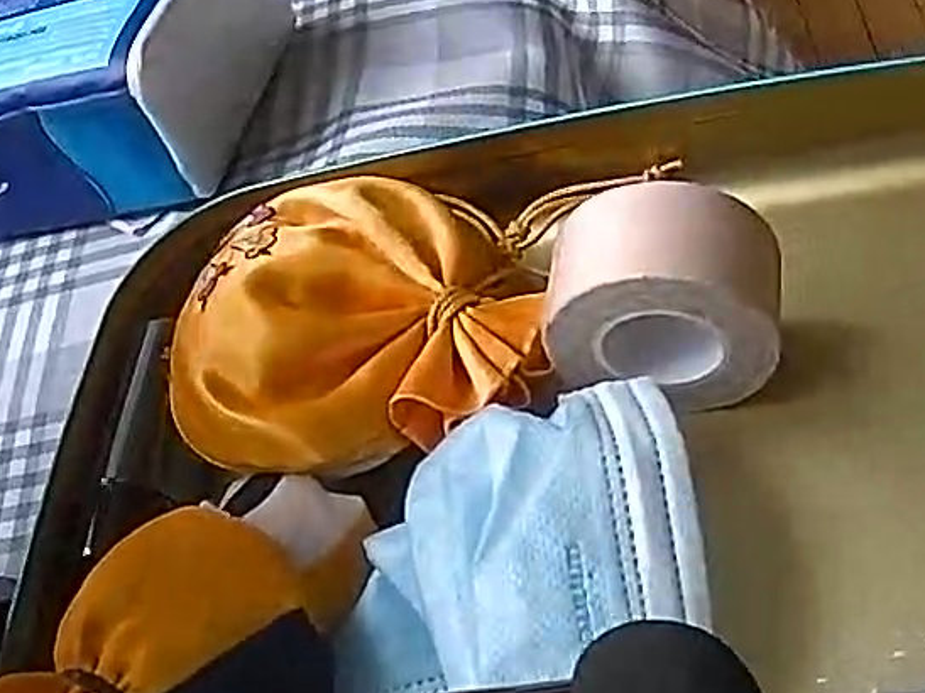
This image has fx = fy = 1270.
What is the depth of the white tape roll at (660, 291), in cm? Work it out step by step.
True size ~ 4.5 cm
Edge pixels: (549, 292), (779, 298)
Apparent size = sqrt((779 - 549)**2 + (298 - 292)**2) = 230 px
Distance from the camera = focal length * true size / apparent size = 1270 * 4.5 / 230 = 24.8 cm
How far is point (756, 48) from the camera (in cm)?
64.9
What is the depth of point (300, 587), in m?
0.240
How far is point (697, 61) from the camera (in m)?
0.416
